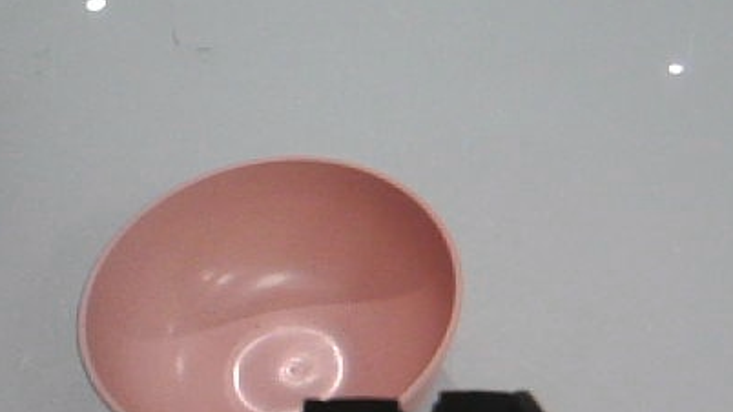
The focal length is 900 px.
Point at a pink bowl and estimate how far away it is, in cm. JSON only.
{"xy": [279, 285], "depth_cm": 37.2}
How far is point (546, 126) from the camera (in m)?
0.462
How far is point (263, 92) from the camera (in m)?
0.493
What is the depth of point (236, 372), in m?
0.351
